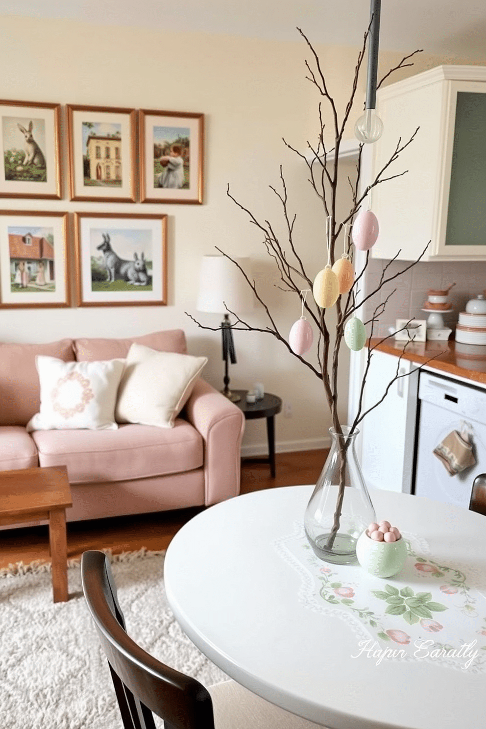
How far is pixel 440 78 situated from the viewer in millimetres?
3027

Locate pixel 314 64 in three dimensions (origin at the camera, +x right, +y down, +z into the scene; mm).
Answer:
(432, -1815, 3939)

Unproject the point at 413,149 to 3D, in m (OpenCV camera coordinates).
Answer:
(0.85, -1.08, 3.25)

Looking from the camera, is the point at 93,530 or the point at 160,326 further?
the point at 160,326

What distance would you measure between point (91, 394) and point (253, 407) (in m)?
0.96

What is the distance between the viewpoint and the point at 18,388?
340cm

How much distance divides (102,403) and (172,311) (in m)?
0.94

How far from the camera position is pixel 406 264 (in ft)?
11.7

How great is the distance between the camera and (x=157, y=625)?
241 centimetres

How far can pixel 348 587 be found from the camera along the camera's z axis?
130 cm

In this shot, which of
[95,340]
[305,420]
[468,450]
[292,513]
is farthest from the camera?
[305,420]

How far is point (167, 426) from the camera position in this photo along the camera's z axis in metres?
3.27

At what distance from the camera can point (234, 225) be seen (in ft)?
13.2

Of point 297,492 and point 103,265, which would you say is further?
point 103,265

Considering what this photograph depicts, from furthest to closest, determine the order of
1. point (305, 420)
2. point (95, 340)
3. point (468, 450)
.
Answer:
point (305, 420) > point (95, 340) > point (468, 450)

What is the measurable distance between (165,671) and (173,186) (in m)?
3.35

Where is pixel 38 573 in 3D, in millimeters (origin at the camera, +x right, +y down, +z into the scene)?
(-873, 894, 2783)

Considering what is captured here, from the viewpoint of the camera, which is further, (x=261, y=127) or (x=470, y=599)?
(x=261, y=127)

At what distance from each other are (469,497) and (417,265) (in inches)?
51.8

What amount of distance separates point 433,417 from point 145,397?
4.66ft

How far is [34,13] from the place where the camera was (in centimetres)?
340

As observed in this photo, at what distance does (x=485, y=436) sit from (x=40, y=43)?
301 centimetres

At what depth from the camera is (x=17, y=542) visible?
3086mm
